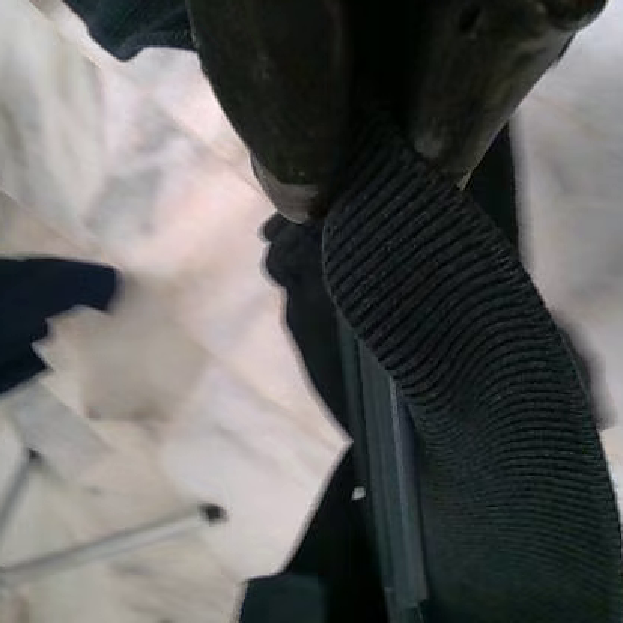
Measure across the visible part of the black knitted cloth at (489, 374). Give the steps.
True span ~ 2.3 cm
Edge pixels: (406, 401), (567, 349)
Span in the image = sqrt((567 - 406)**2 + (401 - 349)**2) = 169 px
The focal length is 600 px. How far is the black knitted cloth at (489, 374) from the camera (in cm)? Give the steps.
Depth = focal length * true span / span in the image = 600 * 2.3 / 169 = 8.2 cm
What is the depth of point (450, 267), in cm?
7.3
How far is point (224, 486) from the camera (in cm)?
101.6
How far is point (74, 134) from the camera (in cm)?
103.2
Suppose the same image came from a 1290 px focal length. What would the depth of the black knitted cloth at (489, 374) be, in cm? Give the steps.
Depth = focal length * true span / span in the image = 1290 * 2.3 / 169 = 17.6 cm
